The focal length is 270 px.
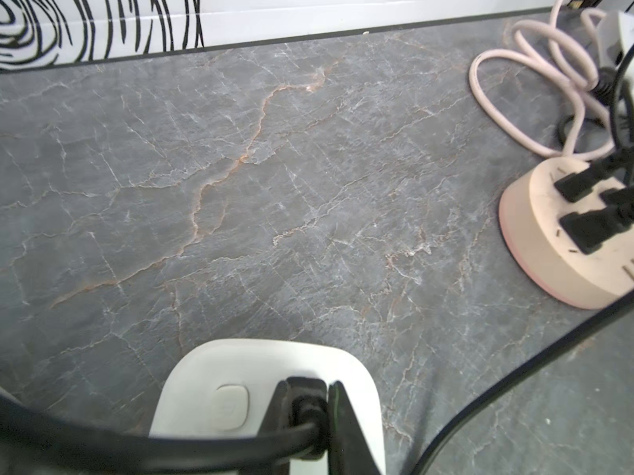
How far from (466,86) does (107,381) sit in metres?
0.38

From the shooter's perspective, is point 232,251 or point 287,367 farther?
point 232,251

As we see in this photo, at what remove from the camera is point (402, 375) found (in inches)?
6.22

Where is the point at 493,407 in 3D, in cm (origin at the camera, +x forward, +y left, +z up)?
(16.1, -10.5, -9.5)

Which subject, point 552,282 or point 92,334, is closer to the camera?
point 92,334

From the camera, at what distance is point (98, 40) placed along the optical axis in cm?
23.0

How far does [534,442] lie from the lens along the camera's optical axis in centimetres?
15.7

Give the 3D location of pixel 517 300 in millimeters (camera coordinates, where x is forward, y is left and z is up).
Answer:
(194, -143, -42)

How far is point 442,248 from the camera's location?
19.9 cm

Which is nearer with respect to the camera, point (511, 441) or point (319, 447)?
point (319, 447)

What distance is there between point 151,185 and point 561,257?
27.6 cm

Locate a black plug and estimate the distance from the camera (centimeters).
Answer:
(304, 400), 8.6 centimeters

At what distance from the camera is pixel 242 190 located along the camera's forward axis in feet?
0.61

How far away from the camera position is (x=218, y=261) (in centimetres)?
16.4

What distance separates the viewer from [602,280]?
6.99 inches

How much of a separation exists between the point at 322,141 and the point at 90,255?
174 millimetres

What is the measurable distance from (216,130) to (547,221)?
247 mm

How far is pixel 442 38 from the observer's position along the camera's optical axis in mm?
317
